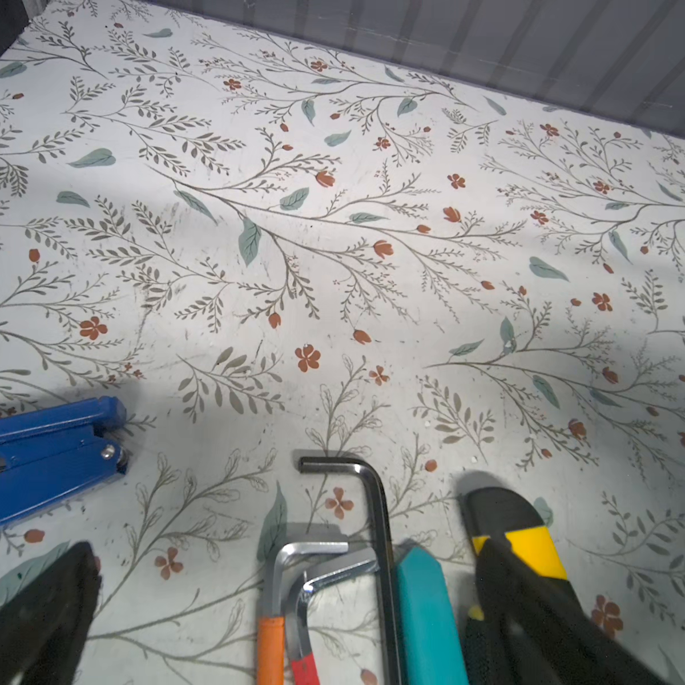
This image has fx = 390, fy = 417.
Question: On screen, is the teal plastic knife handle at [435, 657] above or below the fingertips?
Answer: The teal plastic knife handle at [435, 657] appears below the fingertips in the camera image.

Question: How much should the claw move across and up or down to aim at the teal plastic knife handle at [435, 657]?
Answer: 67 millimetres right and 105 millimetres down, roughly.

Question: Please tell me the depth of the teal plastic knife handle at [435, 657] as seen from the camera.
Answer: 169 millimetres.

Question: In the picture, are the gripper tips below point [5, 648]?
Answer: No.

